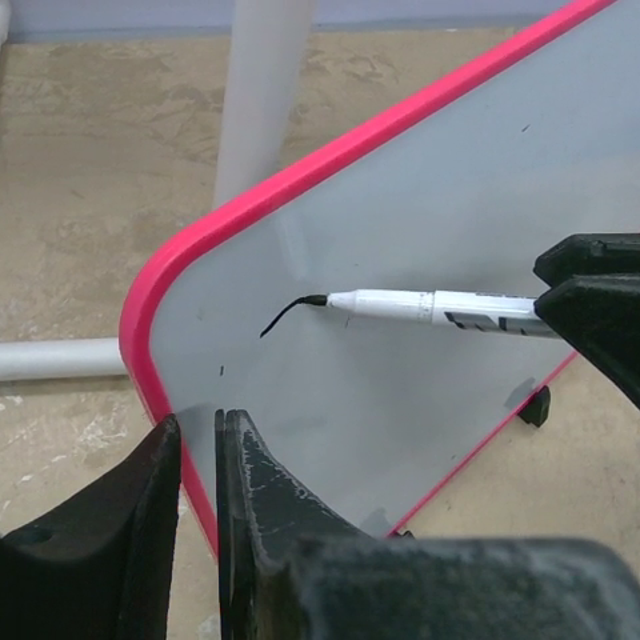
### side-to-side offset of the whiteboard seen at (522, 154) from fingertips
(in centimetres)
Right: 10.7 centimetres.

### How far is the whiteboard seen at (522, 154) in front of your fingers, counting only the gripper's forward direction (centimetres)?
9.6 centimetres.

